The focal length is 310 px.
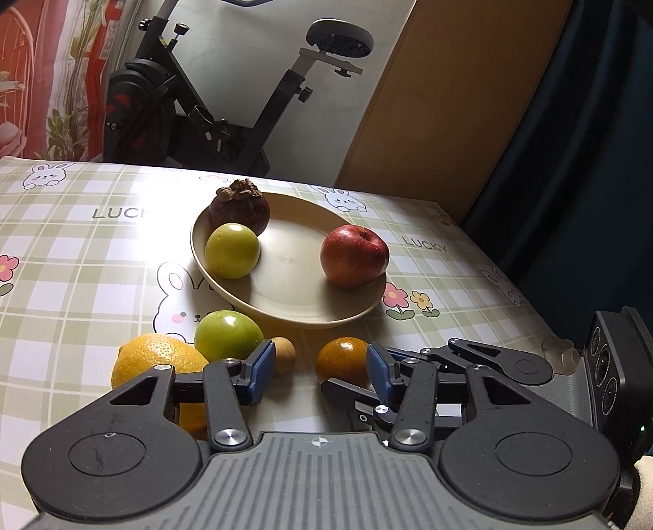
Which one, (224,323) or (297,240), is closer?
(224,323)

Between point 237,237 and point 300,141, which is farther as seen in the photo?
point 300,141

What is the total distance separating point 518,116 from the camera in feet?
1.626

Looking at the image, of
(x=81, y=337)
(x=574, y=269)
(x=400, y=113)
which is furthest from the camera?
(x=400, y=113)

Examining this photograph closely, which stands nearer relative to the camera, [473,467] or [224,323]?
[473,467]

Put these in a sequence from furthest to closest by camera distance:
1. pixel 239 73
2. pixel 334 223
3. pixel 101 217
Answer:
pixel 239 73 > pixel 334 223 > pixel 101 217

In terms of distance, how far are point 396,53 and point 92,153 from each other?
40.03 inches

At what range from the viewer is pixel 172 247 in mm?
270

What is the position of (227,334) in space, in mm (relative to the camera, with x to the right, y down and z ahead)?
(-55, 36, 176)

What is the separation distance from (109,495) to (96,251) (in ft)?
0.873

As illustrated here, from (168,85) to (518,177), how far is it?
108.4 centimetres

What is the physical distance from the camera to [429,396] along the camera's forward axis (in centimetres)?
7.8

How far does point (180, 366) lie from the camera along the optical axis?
13.8 cm

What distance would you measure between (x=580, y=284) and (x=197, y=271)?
0.581 m

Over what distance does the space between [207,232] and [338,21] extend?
0.708 meters

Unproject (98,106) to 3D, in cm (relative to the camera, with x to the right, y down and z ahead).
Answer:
(-76.7, -58.6, 72.5)

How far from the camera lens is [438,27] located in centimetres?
42.1

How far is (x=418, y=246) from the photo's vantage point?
444 millimetres

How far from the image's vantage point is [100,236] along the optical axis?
0.797 feet

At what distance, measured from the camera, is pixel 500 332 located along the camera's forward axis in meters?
0.351

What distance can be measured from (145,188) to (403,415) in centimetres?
38.0

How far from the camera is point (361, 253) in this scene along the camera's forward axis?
26.6cm

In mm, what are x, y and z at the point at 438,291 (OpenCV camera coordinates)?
(151, 21, 368)
